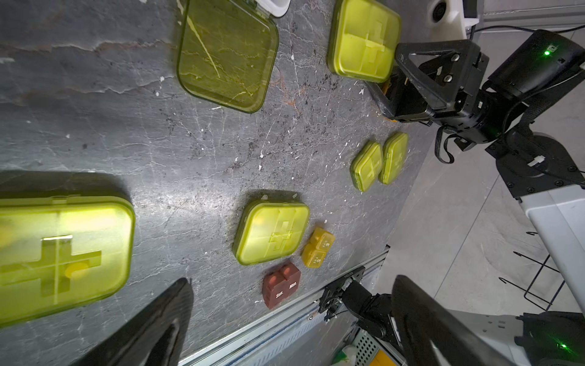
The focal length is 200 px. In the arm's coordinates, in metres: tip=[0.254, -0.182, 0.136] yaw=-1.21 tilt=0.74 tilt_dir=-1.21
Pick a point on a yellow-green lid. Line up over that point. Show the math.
Yellow-green lid: at (65, 238)
Going straight down, the gripper lands at: (195, 188)
Error right in the picture ≈ -0.076 m
Error up in the picture ≈ 0.007 m (measured in the arm's xy plane; from this camera angle, the point appears below the landing spot)
Picture right, in the arm's axes = (cos(yaw), sin(yaw)) = (cos(-1.21), sin(-1.21)) = (0.353, -0.936)
Picture up, in the arm's axes = (-sin(yaw), cos(yaw)) = (0.936, 0.353)
Move = error right * picture right + error up * picture up = -0.076 * (0.353, -0.936) + 0.007 * (0.936, 0.353) = (-0.020, 0.074) m
New position = tip + move = (0.254, -0.182) + (-0.020, 0.074) = (0.234, -0.108) m
Length of the move = sqrt((-0.020)^2 + 0.074^2) = 0.077 m
Lined up to begin with (within 0.02 m)? 0.077 >= 0.02, so no
